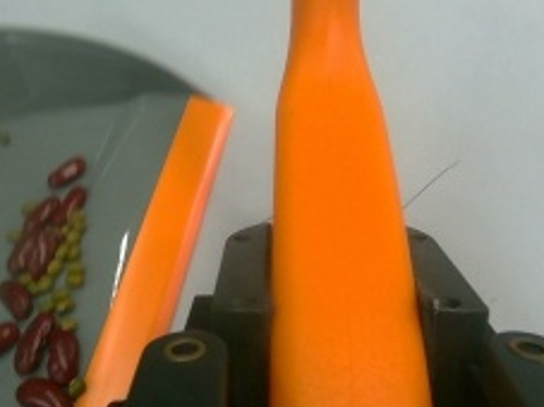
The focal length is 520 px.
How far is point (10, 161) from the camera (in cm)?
18.8
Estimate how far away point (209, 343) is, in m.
0.073
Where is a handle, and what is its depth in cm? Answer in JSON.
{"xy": [343, 250], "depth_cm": 8.6}
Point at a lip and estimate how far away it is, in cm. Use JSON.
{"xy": [164, 250], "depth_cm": 16.2}
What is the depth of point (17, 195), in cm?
18.0
